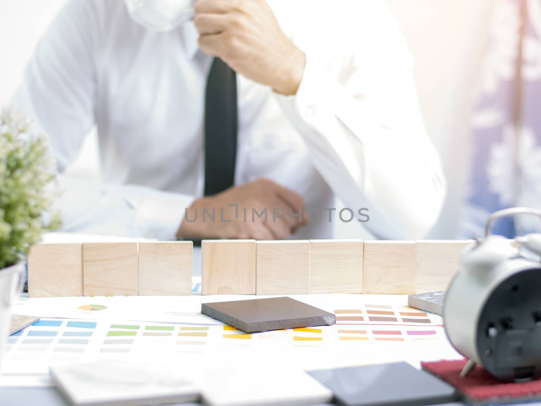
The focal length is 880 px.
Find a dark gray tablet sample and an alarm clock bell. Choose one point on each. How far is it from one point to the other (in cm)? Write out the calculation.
Dark gray tablet sample: at (384, 387), depth ≈ 55.9 cm
Alarm clock bell: at (512, 304), depth ≈ 56.0 cm
Difference in the image plane ≈ 9.8 cm
Depth difference = 56.0 - 55.9 = 0.1 cm
Total distance = √(difference in the image plane² + depth difference²) = √(9.8² + 0.1²) = 9.8 cm
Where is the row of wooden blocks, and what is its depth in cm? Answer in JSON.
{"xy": [243, 268], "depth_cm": 80.3}
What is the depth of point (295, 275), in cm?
80.9
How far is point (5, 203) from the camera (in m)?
0.538
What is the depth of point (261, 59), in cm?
116.4
